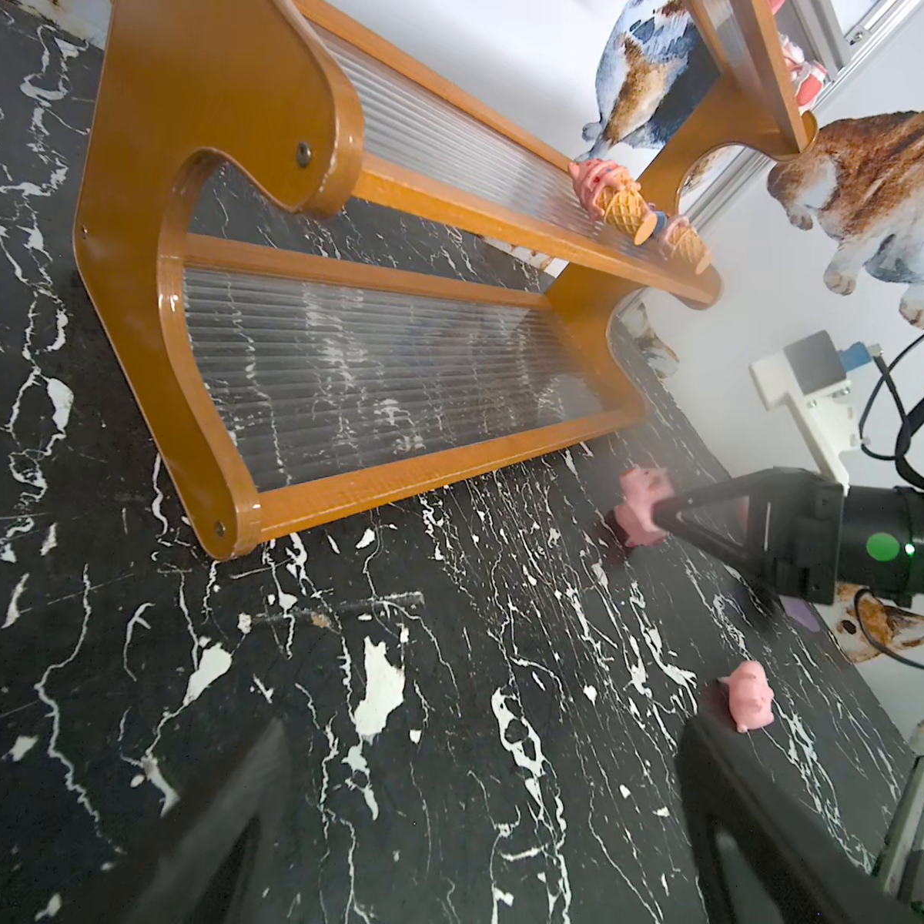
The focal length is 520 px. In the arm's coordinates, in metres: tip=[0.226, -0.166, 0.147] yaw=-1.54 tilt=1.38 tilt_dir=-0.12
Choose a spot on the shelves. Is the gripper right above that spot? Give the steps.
Shelves: pixel (212, 95)
Spot straight below the gripper: (227, 892)
Gap right in the image ≈ -0.117 m
Gap up in the image ≈ 0.169 m
Image right, in the arm's axes = (cos(yaw), sin(yaw)) = (cos(-1.54), sin(-1.54)) = (0.031, -1.000)
Image up, in the arm's axes = (-sin(yaw), cos(yaw)) = (1.000, 0.031)
Move = gap right * image right + gap up * image up = -0.117 * (0.031, -1.000) + 0.169 * (1.000, 0.031) = (0.165, 0.122) m
New position = tip + move = (0.226, -0.166) + (0.165, 0.122) = (0.391, -0.044) m
Distance to move = sqrt(0.165^2 + 0.122^2) = 0.205 m
Lined up (within 0.02 m)? 0.205 >= 0.02, so no
